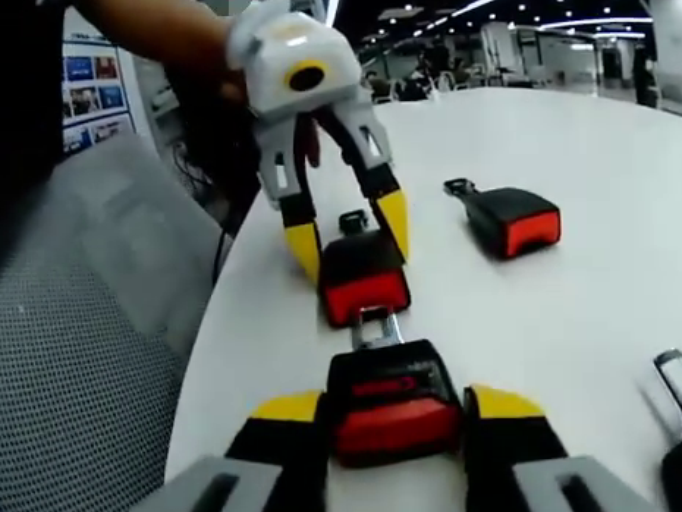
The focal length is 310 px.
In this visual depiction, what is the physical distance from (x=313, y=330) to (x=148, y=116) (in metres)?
2.463

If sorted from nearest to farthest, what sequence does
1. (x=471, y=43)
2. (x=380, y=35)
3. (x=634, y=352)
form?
(x=634, y=352) → (x=471, y=43) → (x=380, y=35)

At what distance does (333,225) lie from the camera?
0.306m

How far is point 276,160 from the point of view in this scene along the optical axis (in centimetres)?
20.6

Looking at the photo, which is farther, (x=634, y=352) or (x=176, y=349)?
(x=176, y=349)

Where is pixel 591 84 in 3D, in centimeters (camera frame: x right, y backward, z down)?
(416.0, -337.0, -302.6)

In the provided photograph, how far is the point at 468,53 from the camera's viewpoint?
4.470 m

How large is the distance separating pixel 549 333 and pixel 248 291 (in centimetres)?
21.6

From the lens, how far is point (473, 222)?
22.3cm

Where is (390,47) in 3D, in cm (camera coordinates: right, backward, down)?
(83.4, -505.6, -411.8)

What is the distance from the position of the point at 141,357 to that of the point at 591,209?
37.7cm

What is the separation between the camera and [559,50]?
3520mm

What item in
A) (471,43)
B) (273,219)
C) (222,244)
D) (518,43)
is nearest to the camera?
(222,244)

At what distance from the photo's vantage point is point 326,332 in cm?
18.0

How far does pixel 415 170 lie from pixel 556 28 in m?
6.157

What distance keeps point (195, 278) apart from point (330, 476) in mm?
227

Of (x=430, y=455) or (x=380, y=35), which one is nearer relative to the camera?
(x=430, y=455)

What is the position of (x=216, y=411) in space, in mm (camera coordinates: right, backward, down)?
(-72, -147, 85)

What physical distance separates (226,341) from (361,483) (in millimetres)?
135

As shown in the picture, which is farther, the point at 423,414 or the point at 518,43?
the point at 518,43

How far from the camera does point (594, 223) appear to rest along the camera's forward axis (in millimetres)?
184

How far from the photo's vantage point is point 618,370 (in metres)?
0.091

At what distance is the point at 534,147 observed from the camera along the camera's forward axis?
36.7 centimetres
